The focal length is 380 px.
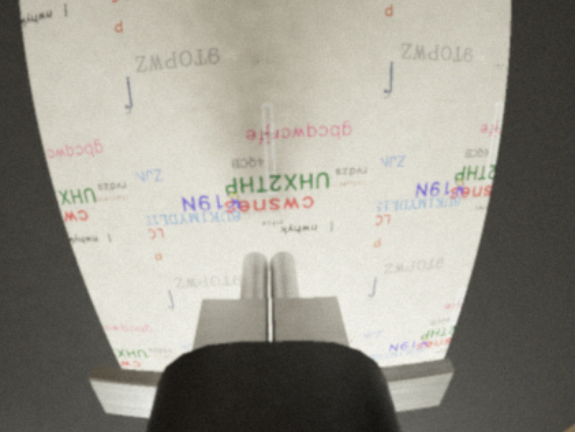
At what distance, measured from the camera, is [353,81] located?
144mm

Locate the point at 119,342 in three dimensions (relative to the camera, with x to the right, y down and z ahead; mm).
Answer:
(-99, 76, 204)

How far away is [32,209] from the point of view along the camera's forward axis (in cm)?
15.9

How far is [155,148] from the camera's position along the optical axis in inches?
5.93

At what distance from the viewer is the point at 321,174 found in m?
0.162

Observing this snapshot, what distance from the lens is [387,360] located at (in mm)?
226

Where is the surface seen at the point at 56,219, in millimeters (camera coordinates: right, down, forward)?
(-112, 3, 163)

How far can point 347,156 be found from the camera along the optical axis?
6.25 inches

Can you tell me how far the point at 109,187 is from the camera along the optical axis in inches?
6.20

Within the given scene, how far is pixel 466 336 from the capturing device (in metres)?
0.224

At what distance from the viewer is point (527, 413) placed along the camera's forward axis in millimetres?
302
